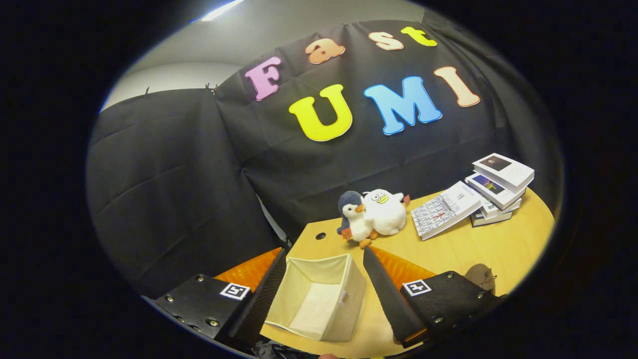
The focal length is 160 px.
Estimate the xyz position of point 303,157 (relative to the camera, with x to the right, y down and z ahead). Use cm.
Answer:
(-11.1, -18.5, 90.8)

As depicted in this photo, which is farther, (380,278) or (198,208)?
(198,208)

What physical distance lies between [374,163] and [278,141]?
0.56 m

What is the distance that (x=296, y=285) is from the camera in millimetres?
422

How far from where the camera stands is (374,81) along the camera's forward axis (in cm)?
64.6

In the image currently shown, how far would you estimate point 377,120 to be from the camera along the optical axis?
73.3 cm

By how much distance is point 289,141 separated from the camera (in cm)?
89.1

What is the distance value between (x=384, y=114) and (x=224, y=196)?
3.317 feet

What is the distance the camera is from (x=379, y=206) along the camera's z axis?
0.56m

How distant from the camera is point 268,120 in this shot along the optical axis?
866 millimetres

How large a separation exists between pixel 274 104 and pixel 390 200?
2.784 ft

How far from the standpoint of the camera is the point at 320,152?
2.873 feet

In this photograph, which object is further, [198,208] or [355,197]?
[198,208]

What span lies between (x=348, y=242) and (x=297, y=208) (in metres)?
0.50

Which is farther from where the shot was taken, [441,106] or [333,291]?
[441,106]

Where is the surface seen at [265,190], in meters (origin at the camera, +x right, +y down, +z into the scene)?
(-0.382, 0.033, 1.041)

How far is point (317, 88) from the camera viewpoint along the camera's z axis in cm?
73.6
